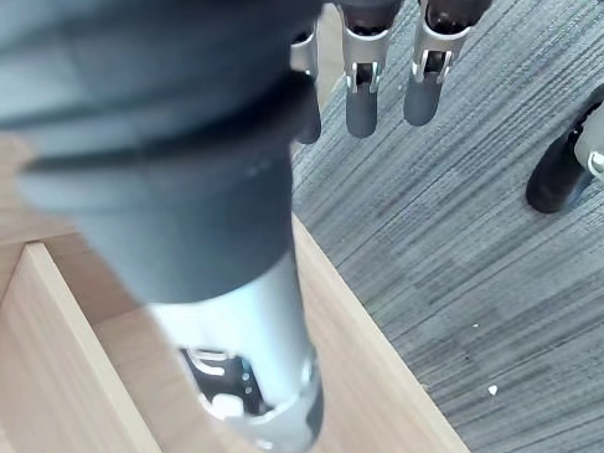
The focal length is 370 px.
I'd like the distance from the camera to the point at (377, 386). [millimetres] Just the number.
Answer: 698
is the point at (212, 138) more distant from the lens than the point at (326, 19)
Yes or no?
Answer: No.
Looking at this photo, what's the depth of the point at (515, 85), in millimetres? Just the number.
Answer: 526
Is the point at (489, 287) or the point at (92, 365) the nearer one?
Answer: point at (92, 365)
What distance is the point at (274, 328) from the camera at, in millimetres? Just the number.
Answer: 68
